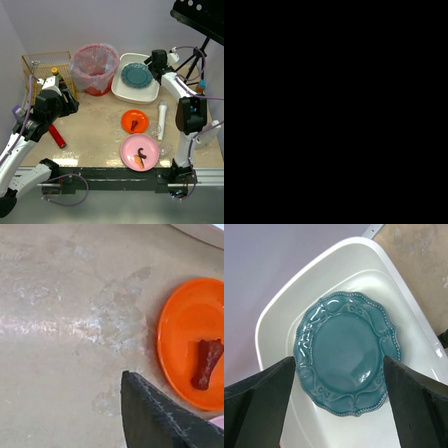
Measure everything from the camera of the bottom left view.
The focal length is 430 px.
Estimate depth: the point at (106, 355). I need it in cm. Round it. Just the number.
46
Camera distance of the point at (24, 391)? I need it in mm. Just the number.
411
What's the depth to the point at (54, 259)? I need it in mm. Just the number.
437
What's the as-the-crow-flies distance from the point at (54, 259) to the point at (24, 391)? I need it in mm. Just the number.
138
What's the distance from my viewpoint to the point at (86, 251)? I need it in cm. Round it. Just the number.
46
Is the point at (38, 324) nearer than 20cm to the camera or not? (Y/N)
N.
